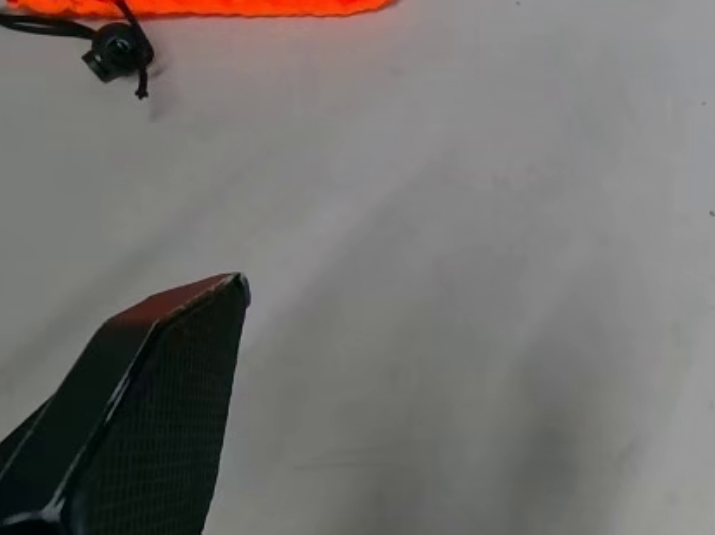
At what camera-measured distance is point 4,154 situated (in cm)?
20.9

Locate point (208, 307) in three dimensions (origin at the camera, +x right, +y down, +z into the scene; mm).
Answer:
(-19, 5, 90)

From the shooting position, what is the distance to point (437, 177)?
22.1cm

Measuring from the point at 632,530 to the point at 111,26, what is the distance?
217mm

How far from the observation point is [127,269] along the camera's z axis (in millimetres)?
193

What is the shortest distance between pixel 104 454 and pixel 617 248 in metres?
0.184

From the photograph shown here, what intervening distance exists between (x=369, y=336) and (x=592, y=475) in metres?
0.069

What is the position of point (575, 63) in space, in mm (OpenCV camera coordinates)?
(85, -80, 257)

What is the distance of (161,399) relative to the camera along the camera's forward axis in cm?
7.5

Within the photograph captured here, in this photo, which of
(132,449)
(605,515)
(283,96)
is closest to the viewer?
(132,449)

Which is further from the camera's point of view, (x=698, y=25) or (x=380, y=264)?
(x=698, y=25)

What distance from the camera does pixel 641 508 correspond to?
17.0cm

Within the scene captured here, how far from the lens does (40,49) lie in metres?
0.233

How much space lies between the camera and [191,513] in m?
0.082

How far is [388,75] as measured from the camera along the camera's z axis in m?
0.243

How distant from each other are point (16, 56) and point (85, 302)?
0.098 meters

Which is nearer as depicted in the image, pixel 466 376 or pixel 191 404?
pixel 191 404
